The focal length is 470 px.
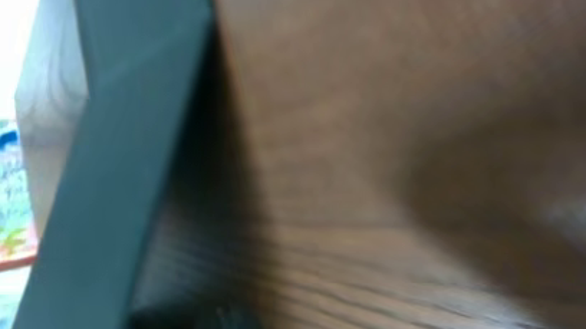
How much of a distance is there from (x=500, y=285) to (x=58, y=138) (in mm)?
472

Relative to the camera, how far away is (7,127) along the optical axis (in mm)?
1073

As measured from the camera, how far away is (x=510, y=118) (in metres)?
0.08

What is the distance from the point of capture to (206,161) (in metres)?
0.18

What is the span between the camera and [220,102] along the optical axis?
0.527ft

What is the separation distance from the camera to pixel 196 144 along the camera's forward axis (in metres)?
0.18

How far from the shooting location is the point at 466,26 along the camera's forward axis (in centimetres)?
8.5

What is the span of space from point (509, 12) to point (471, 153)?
2.4 cm

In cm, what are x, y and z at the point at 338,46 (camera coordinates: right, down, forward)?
(1.0, -2.7, 11.1)

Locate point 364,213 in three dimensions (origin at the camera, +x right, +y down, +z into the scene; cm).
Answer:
(1.6, 1.1, 11.3)

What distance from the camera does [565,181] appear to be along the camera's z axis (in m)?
0.08

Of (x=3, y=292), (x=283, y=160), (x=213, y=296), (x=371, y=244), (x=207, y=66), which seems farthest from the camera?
(x=3, y=292)

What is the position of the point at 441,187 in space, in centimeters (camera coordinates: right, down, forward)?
(2.8, 0.4, 9.4)

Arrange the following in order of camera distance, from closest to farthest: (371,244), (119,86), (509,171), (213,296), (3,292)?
(509,171) < (371,244) < (213,296) < (119,86) < (3,292)

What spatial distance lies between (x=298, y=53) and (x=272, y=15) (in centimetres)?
1.6

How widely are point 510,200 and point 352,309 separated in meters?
0.05

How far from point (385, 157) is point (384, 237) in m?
0.02

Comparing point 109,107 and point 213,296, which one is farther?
point 109,107

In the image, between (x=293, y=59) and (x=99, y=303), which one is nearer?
(x=293, y=59)

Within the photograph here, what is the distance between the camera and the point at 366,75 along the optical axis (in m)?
0.10

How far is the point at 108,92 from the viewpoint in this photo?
25.9 cm

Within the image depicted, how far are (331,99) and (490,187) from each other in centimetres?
4.3

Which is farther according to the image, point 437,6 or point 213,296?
point 213,296
